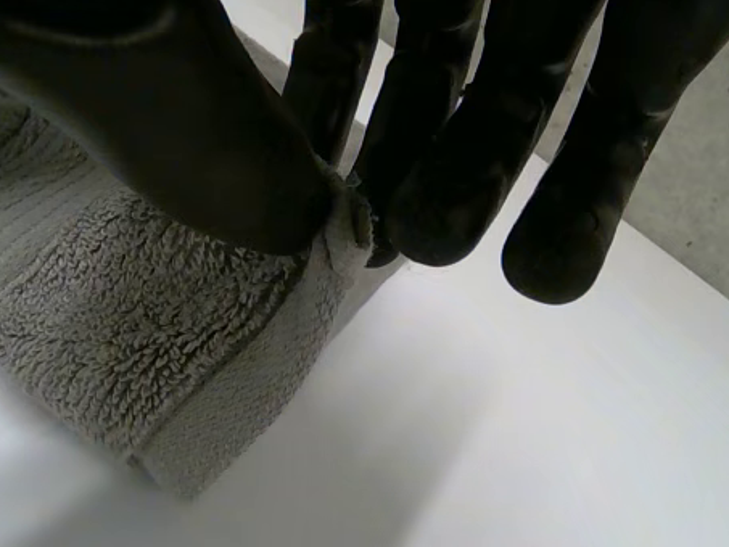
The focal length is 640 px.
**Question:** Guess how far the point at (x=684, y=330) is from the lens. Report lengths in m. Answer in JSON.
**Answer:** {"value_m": 0.477}

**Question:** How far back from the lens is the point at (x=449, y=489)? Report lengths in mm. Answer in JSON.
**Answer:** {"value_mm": 219}

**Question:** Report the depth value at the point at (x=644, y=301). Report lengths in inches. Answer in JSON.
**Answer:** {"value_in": 19.0}

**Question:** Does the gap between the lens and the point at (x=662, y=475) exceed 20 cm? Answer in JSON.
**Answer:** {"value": true}

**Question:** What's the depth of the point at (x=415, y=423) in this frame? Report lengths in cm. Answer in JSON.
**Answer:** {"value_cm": 23.7}

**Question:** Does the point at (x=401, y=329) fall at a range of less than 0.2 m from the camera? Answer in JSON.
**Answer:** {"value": false}

